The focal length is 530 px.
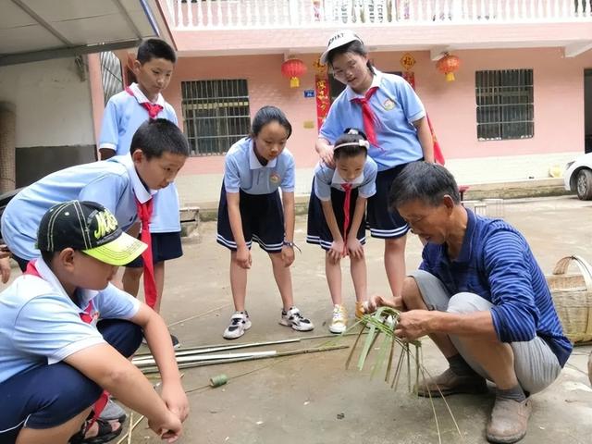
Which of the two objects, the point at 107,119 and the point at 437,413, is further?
the point at 107,119

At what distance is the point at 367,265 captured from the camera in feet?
15.6

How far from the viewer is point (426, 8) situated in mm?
10109

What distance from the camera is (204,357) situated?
8.61 feet

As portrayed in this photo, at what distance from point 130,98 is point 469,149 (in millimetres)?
9041

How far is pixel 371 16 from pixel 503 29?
2508 mm

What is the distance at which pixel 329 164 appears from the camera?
9.45 ft

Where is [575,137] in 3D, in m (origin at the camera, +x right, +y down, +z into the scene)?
(5.87, -1.78, 11.05)

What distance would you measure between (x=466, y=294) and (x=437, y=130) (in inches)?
368

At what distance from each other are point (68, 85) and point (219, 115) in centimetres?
378

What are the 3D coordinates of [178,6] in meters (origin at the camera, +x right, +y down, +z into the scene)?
(-2.00, -3.69, 9.02)

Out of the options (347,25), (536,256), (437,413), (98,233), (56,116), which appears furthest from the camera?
(347,25)

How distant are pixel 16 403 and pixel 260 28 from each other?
29.0 ft

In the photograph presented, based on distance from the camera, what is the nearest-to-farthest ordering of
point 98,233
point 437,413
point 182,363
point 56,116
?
point 98,233 < point 437,413 < point 182,363 < point 56,116

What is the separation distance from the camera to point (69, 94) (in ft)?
20.9

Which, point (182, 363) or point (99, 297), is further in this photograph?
point (182, 363)

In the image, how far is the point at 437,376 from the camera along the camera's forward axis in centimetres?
221

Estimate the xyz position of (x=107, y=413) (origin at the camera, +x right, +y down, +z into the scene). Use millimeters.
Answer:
(-725, 736, 2029)

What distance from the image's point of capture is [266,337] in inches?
117

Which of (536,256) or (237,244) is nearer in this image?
(237,244)

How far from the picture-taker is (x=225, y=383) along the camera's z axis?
2377mm

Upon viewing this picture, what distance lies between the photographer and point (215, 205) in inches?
347

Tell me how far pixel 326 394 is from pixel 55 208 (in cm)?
136
